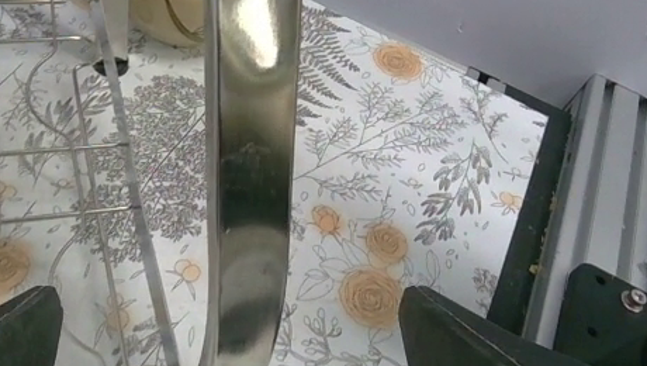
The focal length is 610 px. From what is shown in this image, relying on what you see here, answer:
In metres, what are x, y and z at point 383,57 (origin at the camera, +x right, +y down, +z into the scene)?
(0.044, -0.097, 0.487)

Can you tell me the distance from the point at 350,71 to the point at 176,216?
192 mm

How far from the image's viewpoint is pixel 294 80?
13.7 centimetres

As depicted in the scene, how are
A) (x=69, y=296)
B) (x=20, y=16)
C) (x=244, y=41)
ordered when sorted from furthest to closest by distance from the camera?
(x=20, y=16) > (x=69, y=296) > (x=244, y=41)

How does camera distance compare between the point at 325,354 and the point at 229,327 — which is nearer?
the point at 229,327

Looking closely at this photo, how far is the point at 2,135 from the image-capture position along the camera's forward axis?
341 millimetres

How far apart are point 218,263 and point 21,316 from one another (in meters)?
0.051

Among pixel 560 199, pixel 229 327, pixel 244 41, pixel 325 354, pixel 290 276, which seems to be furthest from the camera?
pixel 560 199

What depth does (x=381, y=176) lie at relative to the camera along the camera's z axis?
408 millimetres

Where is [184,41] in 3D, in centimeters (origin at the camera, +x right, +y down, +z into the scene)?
(-9.5, -9.6, 40.9)

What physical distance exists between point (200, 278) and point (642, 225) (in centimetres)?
31.1

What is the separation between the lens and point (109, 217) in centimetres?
32.9

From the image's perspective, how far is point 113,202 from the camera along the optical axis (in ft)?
1.104

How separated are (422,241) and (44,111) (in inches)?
9.81

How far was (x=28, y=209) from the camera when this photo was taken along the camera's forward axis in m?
0.317

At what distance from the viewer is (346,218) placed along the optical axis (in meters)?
0.377

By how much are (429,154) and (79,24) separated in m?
0.263

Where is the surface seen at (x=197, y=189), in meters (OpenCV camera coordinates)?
(-0.076, 0.004, 0.359)

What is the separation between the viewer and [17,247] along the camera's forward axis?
0.989ft

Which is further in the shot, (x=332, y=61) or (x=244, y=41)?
(x=332, y=61)

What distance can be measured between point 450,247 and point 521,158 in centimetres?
11.0

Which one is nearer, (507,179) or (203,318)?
(203,318)

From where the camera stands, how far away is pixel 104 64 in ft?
1.297
